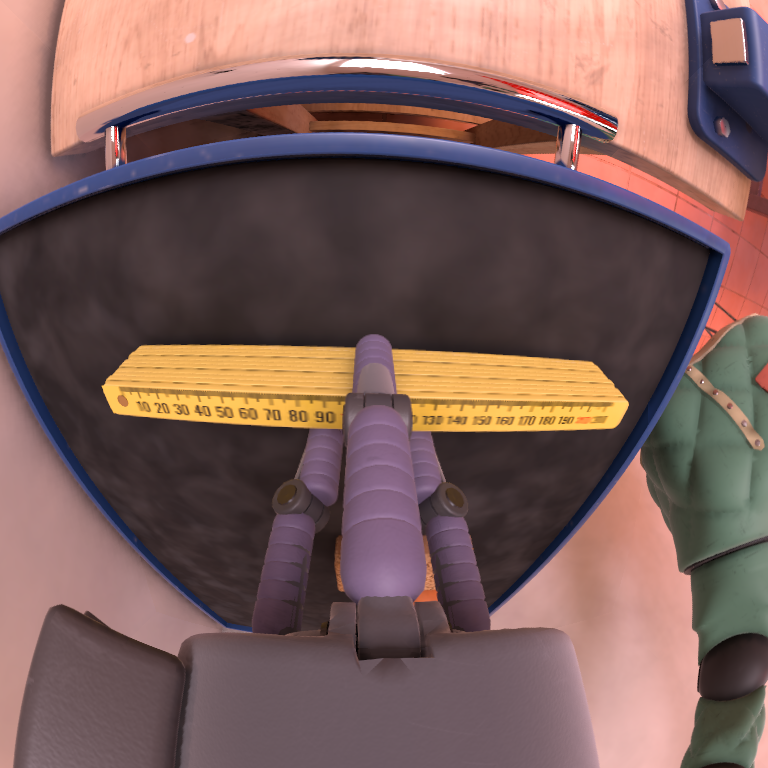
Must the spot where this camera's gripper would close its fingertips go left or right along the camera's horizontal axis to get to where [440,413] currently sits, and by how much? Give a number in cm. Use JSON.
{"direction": "right", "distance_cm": 2.6}

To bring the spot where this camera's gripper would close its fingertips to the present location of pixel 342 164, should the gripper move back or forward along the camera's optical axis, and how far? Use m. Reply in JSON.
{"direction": "back", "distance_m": 0.025}

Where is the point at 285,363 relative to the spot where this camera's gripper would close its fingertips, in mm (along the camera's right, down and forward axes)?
(-34, -18, -2)

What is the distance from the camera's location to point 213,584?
1.108 ft

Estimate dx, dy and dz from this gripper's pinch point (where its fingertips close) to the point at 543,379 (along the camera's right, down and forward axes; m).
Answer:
(0.072, -0.012, 0.001)

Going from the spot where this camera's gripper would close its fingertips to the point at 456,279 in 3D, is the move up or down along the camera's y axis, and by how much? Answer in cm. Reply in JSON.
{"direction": "up", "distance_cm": 5.3}

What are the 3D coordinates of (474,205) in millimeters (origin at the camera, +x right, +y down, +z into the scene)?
(35, -70, 116)

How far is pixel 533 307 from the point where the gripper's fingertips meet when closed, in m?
0.087

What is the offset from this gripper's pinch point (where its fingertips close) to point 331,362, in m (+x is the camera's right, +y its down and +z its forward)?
(-0.016, -0.018, 0.001)

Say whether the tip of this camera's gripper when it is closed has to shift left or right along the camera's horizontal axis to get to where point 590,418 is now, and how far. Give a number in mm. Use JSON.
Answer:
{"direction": "right", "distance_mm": 95}

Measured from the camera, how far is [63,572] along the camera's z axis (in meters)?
0.169

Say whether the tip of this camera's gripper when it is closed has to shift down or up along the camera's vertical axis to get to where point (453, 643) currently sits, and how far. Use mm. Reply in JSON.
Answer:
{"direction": "down", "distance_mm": 21}

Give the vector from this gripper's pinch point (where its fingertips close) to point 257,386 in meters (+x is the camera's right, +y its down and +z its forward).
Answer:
(-0.041, -0.009, -0.015)

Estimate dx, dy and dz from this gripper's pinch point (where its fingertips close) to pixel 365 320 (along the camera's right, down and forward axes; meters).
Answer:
(-0.003, -0.037, 0.014)

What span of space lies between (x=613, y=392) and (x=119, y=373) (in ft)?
0.719

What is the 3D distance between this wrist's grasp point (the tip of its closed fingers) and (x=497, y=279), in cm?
7.7

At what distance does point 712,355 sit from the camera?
1.074 feet

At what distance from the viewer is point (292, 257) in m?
0.126

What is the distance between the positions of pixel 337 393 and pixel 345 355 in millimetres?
25
